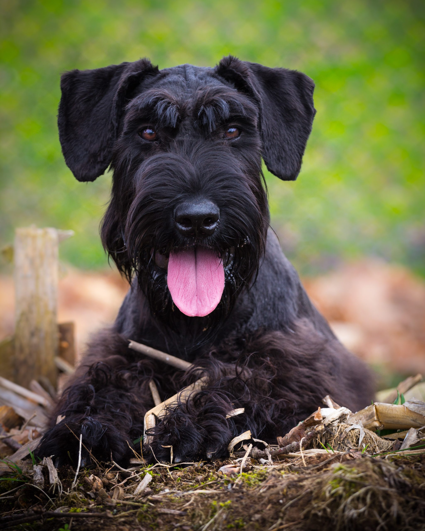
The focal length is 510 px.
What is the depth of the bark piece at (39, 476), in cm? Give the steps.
Edge pixels: (40, 464), (40, 488)
Actual size ≈ 9.5 cm
Size in pixels = 488 - 464 = 24 px
Distance from the camera = focal length * actual size / size in pixels = 510 * 9.5 / 24 = 201.9 cm
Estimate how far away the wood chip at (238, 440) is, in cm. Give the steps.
Edge pixels: (228, 450), (250, 431)
Actual size ≈ 13.1 cm
Size in pixels = sqrt((250 - 228)^2 + (450 - 431)^2) = 29 px
Distance from the camera = focal length * actual size / size in pixels = 510 * 13.1 / 29 = 230.4 cm
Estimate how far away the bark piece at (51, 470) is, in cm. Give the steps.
Edge pixels: (45, 457), (56, 483)
Actual size ≈ 11.6 cm
Size in pixels = sqrt((56 - 45)^2 + (483 - 457)^2) = 28 px
Distance from the camera = focal length * actual size / size in pixels = 510 * 11.6 / 28 = 211.3 cm
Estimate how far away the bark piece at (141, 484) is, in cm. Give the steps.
Edge pixels: (150, 474), (135, 495)
Actual size ≈ 10.2 cm
Size in pixels = sqrt((150 - 135)^2 + (495 - 474)^2) = 26 px
Distance from the camera = focal length * actual size / size in pixels = 510 * 10.2 / 26 = 200.1 cm
